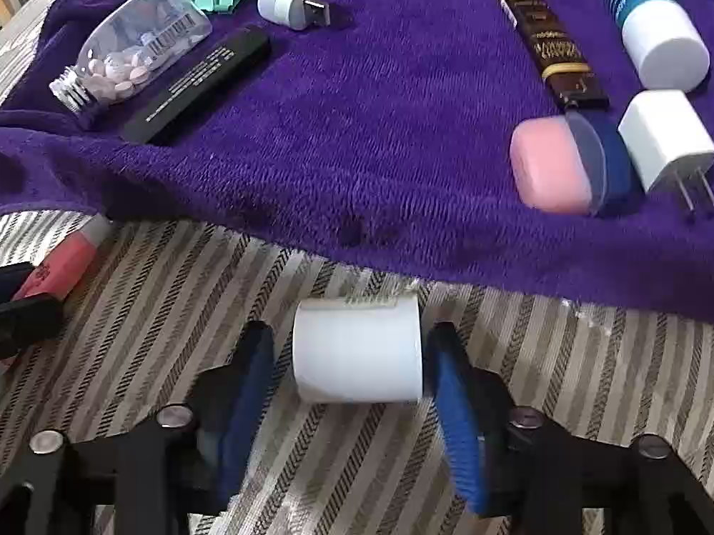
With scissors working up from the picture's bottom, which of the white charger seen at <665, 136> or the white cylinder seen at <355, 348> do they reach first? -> the white cylinder
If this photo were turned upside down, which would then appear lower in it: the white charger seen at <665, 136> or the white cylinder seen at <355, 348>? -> the white charger
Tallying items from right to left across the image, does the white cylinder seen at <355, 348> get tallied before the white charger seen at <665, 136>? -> no
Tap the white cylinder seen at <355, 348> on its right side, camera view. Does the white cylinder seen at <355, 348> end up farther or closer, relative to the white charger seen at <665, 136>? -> farther
